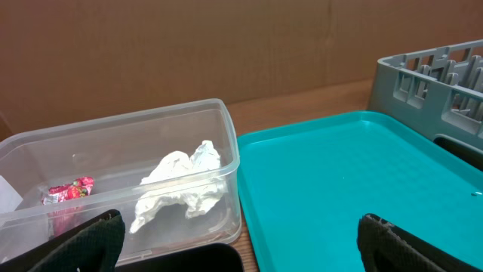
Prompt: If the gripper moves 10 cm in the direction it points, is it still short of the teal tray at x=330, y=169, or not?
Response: Yes

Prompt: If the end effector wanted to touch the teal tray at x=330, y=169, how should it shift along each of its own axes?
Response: You'd move 13.3 cm to the right, 13.3 cm down and 23.7 cm forward.

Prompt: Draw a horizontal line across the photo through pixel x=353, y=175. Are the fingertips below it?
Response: Yes.

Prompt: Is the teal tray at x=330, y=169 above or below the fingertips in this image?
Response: The teal tray at x=330, y=169 appears above the fingertips in the image.

